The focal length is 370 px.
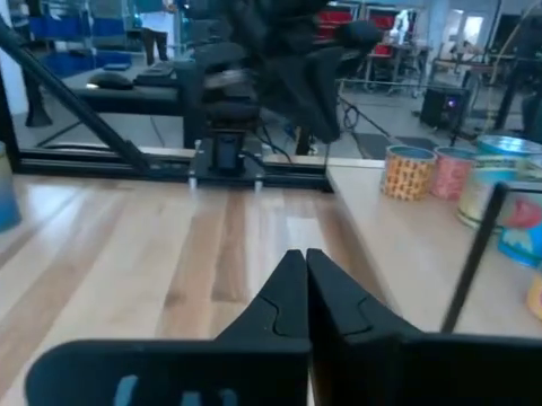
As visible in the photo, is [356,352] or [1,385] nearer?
[356,352]

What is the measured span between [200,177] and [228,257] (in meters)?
0.205

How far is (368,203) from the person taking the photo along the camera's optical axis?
484 mm

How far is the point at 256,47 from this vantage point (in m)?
0.303

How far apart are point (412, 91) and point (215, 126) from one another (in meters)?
4.103

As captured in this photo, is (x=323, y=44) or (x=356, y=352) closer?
(x=356, y=352)

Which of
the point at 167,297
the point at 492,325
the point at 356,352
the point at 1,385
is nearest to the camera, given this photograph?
the point at 356,352

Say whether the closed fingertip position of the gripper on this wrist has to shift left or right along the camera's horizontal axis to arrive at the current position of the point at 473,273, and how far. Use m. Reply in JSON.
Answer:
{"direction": "right", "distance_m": 0.104}

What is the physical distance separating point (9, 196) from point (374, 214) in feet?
1.465

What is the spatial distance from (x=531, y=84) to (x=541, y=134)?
55.2 cm

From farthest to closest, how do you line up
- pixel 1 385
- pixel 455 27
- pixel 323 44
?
pixel 455 27, pixel 323 44, pixel 1 385

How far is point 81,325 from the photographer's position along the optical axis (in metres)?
0.311

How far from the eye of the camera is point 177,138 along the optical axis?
3.427ft

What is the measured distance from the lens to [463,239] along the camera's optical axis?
413mm

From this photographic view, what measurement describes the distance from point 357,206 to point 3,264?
41.0 cm

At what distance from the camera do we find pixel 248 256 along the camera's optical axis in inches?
16.93

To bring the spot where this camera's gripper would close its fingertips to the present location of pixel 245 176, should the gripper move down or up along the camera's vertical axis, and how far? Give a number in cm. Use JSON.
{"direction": "up", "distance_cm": 6.3}

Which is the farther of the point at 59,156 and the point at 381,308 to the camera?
the point at 59,156

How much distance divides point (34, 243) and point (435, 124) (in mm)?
4443

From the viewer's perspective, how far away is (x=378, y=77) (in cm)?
417.2

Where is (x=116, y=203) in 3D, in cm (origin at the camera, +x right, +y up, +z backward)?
(-22.5, -0.1, -52.4)

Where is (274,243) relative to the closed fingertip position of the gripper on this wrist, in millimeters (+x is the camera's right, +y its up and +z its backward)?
(-3, -31, -352)

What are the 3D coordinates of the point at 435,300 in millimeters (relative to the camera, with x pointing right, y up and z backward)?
(138, -82, -310)

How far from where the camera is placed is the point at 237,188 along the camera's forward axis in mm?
603

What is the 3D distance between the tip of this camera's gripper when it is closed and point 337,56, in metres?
0.260

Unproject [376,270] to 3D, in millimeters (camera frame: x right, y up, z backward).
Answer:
(101, -65, -353)

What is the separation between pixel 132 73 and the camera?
3.543 ft
